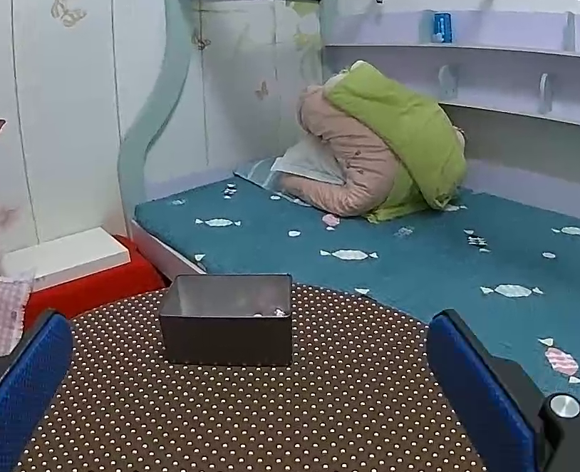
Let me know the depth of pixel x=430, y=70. Roughly 1.77 m.
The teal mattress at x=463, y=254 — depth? It's roughly 1.31 m from the lens.
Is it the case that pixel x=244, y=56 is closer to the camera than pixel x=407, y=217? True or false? false
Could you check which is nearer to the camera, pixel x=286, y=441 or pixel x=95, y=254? Pixel x=286, y=441, it seems.
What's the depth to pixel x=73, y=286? About 1.33 m from the camera.
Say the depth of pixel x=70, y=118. Close to 1.47 m.
